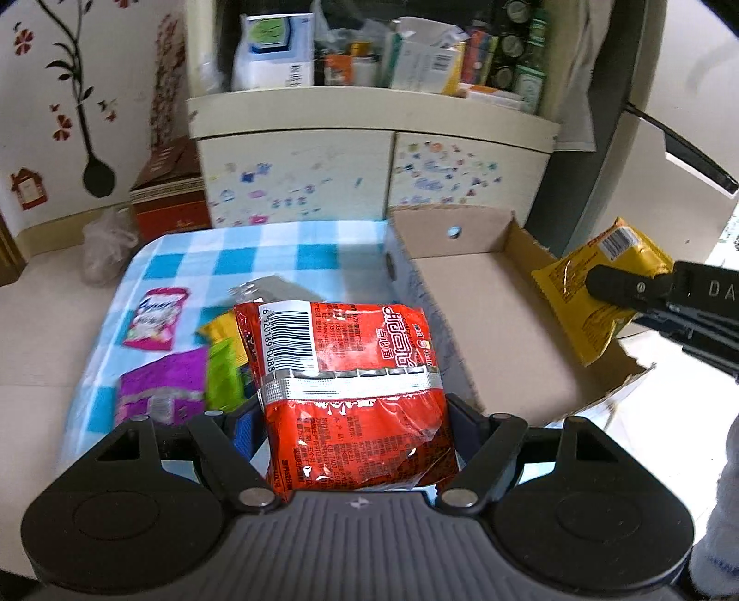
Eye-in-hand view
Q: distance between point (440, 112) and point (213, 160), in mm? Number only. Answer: 312
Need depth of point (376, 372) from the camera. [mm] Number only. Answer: 122
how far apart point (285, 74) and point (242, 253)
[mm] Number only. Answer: 249
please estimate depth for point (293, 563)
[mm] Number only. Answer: 43
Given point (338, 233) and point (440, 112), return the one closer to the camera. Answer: point (440, 112)
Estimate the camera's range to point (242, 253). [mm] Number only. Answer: 441
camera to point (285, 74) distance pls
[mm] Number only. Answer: 352
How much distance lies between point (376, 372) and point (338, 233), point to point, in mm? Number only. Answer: 384
